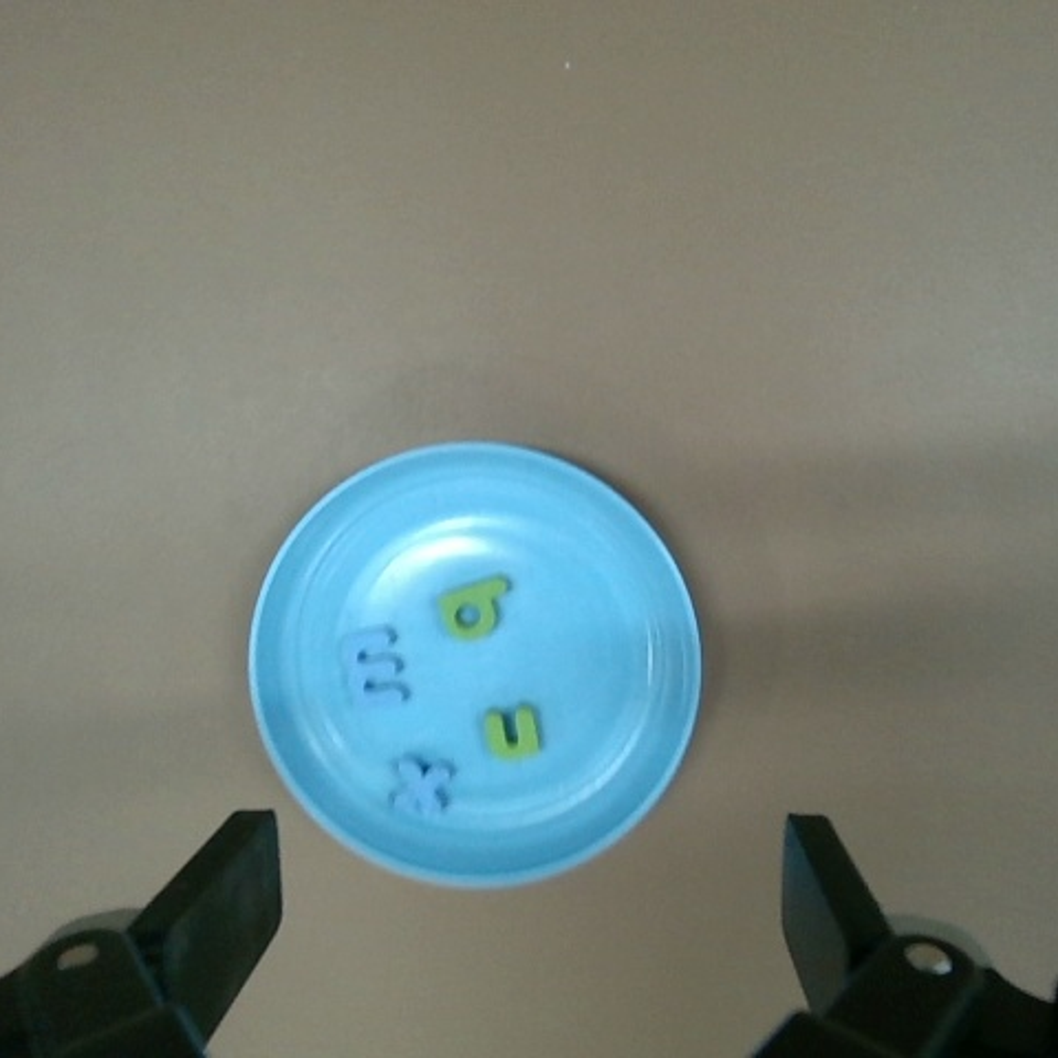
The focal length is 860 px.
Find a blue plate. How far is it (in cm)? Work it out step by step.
Location: (477, 638)
Edge pixels: (252, 664), (699, 664)
Span in pixels = 699 − 252 = 447 px
Physical span ≈ 19.8 cm
Depth = focal length × physical span / span in pixels = 860 × 19.8 / 447 = 38.1 cm
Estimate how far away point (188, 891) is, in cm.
12.0
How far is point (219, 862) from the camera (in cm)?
12.9
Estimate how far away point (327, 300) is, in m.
0.387
